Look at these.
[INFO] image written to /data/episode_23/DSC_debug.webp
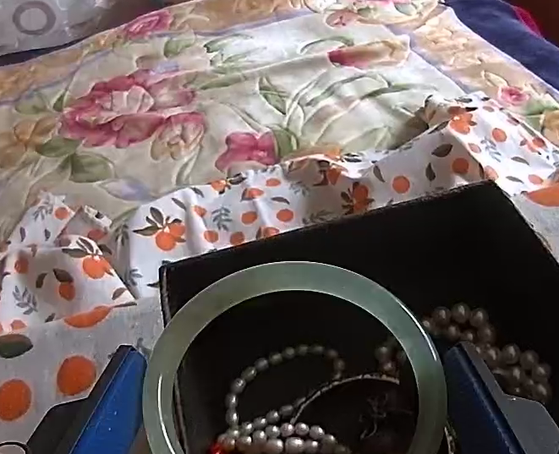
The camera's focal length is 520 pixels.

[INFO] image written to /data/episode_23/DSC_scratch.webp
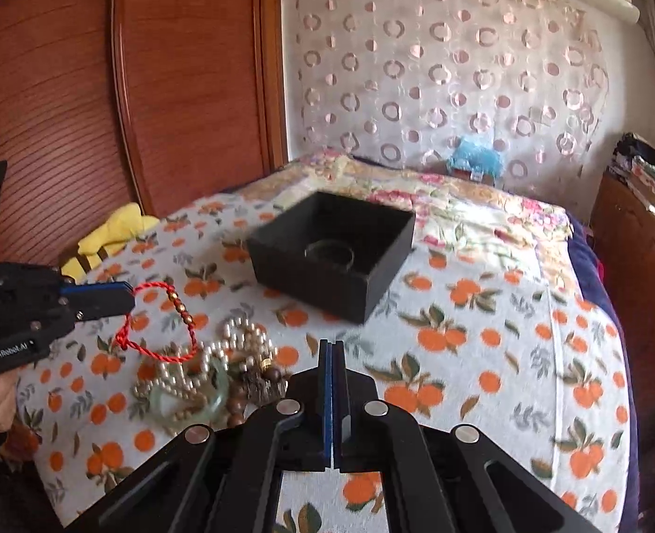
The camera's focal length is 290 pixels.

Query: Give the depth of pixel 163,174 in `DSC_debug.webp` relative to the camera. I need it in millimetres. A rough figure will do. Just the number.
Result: 755
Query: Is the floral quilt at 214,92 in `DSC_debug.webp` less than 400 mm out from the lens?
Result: nope
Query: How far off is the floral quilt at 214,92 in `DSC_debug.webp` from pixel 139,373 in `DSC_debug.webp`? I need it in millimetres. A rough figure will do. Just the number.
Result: 849
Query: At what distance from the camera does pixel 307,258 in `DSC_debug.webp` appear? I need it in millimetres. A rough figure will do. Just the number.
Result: 182
